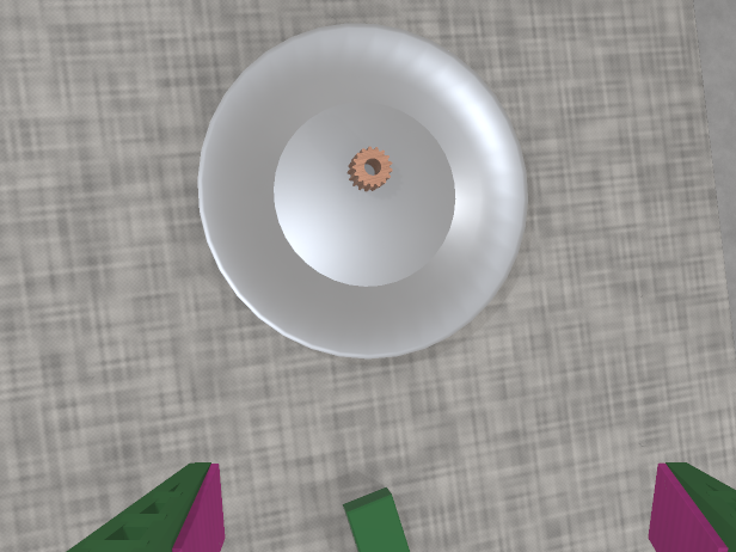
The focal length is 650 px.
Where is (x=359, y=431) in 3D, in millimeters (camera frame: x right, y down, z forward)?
(-6, 101, 422)

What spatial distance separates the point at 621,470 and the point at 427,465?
0.473 ft

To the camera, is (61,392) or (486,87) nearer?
(61,392)

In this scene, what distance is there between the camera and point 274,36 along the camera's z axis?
1.365 feet

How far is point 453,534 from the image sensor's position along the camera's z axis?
0.433m

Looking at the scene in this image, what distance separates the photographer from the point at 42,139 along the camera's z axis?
38.9 cm

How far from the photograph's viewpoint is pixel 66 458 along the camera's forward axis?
38.9cm

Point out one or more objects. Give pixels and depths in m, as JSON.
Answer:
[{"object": "plate", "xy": [342, 234], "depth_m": 0.418}, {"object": "block", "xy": [376, 527], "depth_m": 0.405}, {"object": "gear", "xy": [378, 167], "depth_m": 0.411}]

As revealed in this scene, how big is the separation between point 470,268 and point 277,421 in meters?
0.157

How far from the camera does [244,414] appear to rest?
1.340 ft

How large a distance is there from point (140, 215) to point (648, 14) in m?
0.380

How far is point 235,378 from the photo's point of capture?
16.06 inches

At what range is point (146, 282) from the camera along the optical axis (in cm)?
39.9

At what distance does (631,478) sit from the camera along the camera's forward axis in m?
0.459

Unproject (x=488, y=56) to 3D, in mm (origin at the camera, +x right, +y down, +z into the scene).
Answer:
(82, -150, 444)

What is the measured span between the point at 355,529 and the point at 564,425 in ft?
0.527
